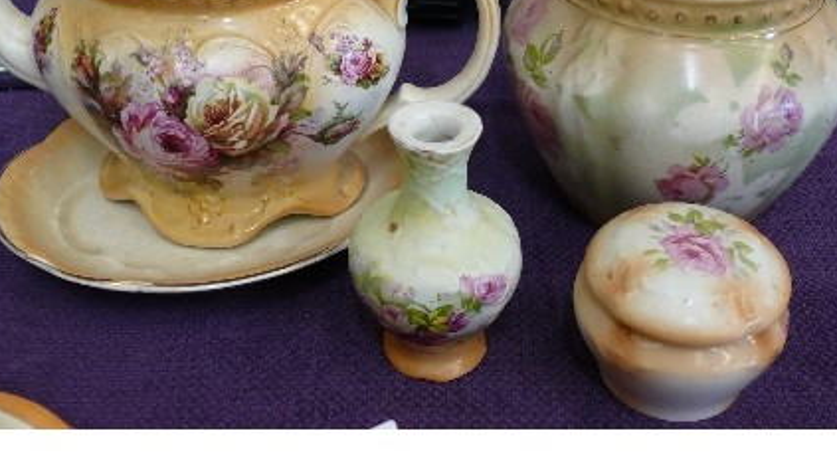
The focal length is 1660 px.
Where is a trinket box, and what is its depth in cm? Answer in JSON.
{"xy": [681, 307], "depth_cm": 62.9}
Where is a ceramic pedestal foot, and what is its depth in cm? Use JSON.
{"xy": [232, 206], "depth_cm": 72.8}
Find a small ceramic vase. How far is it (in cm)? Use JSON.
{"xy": [434, 248], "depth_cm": 64.9}
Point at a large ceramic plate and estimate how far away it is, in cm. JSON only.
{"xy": [123, 236], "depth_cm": 73.3}
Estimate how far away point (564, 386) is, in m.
0.692
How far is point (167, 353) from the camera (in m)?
0.706
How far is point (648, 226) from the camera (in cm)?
66.4
